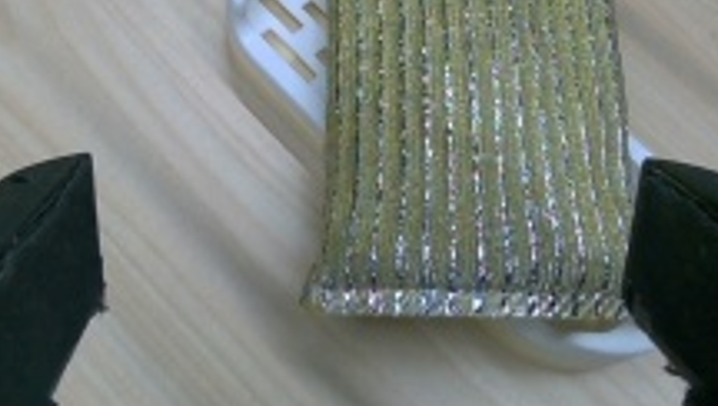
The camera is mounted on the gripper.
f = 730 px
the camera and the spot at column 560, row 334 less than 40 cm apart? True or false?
True.

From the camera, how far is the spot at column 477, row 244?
Approximately 18.1 cm.

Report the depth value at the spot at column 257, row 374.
Approximately 19.8 cm.

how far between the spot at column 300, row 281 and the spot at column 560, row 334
Approximately 7.1 cm.

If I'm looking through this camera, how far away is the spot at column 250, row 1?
Approximately 22.3 cm.

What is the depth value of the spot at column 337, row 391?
Approximately 20.0 cm.

